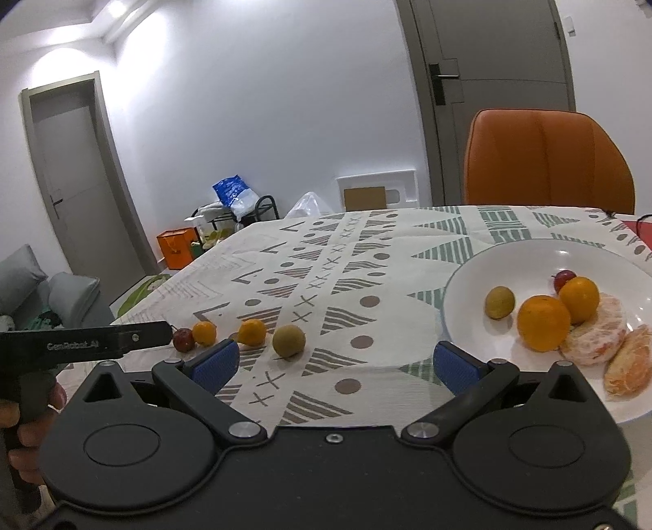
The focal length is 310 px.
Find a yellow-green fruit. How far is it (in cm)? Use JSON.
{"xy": [288, 341], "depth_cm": 23.9}
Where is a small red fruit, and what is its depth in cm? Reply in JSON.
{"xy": [562, 277], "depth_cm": 21.1}
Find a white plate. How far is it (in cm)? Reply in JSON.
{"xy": [519, 266], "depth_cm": 24.0}
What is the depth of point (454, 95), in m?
1.289
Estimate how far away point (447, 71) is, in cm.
123.7
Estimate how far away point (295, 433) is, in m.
0.056
